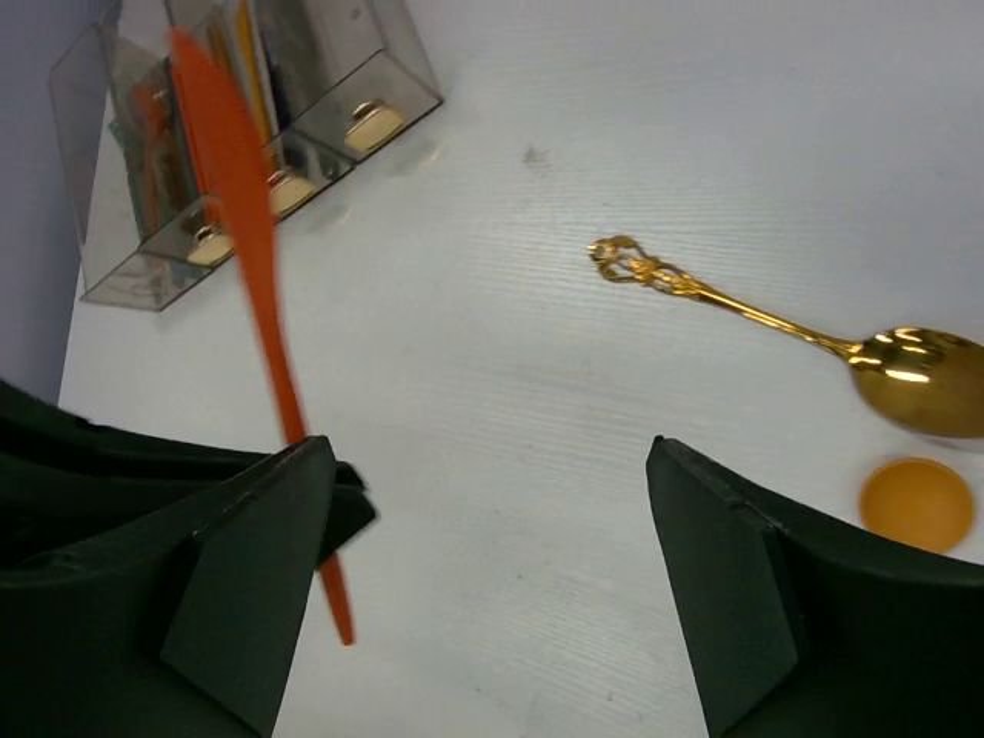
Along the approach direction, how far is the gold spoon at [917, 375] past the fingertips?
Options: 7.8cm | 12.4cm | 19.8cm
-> 7.8cm
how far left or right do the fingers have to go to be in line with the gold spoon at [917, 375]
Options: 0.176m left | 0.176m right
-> 0.176m right
